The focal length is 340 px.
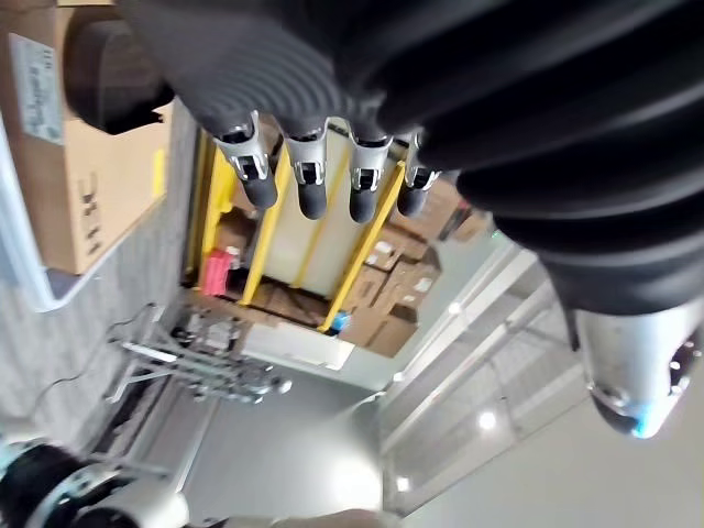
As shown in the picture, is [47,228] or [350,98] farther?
[47,228]

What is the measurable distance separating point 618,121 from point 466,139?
2.2 cm

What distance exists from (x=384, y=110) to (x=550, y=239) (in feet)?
0.136

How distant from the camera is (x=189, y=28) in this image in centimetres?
6.7

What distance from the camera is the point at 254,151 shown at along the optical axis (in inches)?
5.48

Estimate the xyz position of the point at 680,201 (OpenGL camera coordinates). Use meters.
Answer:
(0.052, 0.013, -0.056)

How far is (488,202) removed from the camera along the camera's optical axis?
0.235 ft

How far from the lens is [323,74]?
72 millimetres

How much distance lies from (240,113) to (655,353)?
12.2cm

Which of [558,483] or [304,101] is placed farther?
[558,483]

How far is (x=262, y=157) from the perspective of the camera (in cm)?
14.9

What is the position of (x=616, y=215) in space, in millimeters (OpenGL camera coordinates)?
(44, 12, -59)

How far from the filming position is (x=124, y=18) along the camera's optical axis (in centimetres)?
6.6

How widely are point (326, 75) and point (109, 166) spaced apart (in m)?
0.679

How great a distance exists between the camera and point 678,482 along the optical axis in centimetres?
153.7

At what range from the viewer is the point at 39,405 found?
1463mm

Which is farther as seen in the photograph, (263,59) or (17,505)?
(17,505)
